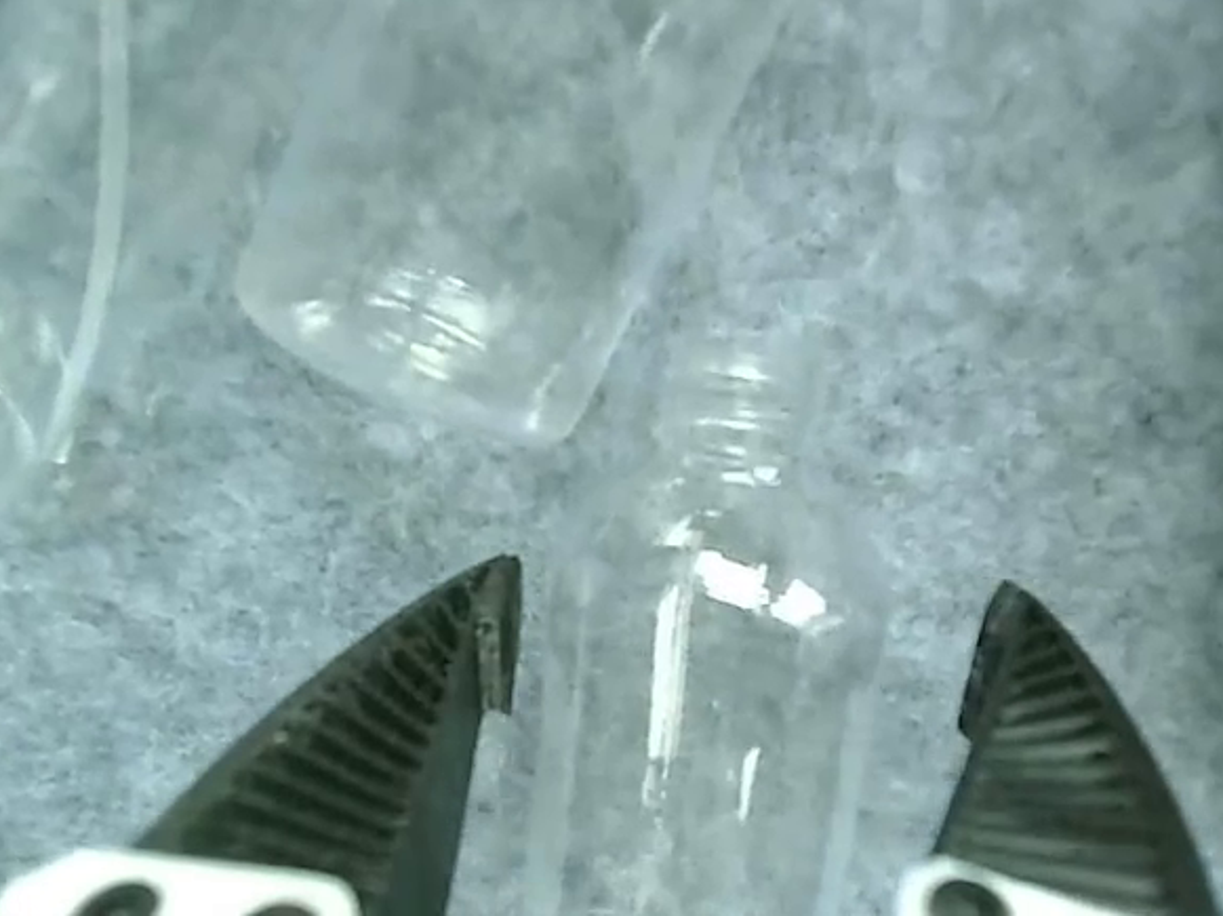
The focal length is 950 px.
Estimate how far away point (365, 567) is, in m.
0.14
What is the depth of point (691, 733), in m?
0.14
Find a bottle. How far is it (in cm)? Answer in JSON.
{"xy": [716, 615], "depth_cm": 13.9}
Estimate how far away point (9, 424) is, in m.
0.13
